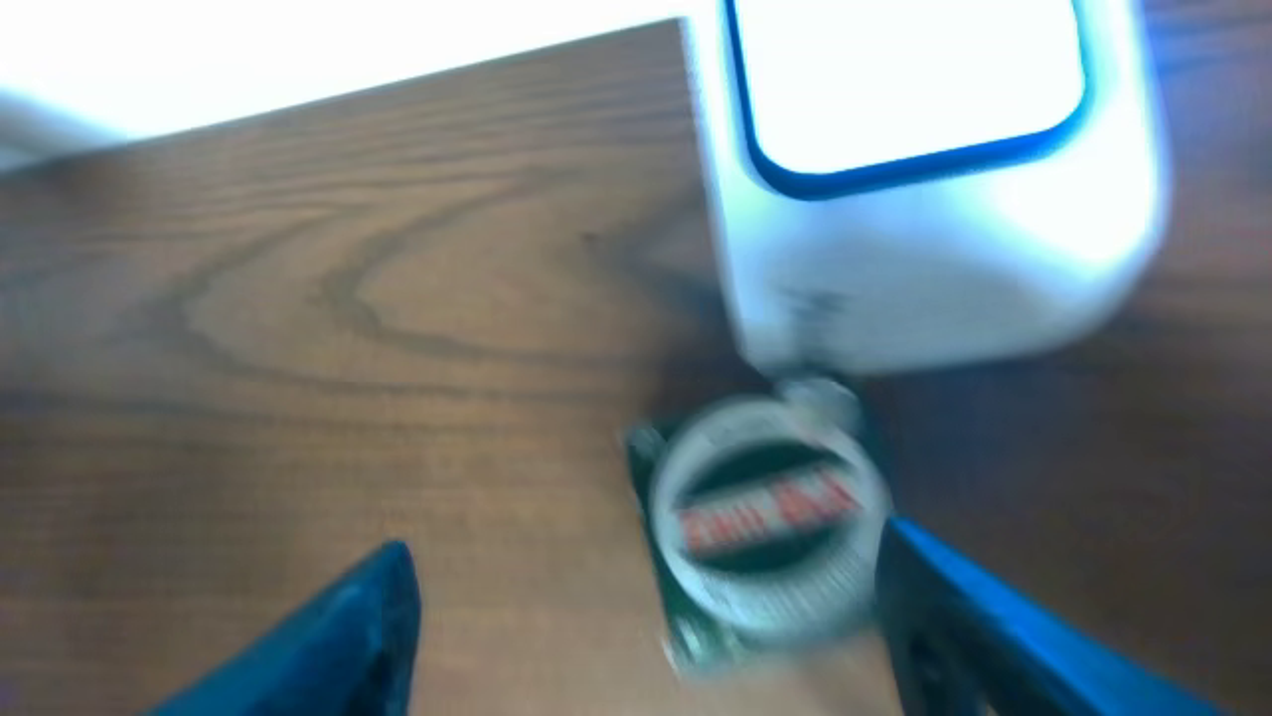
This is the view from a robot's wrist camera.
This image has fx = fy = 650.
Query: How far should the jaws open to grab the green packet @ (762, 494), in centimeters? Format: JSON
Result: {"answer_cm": 6}
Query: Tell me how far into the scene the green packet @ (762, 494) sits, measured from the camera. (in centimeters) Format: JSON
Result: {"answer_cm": 16}
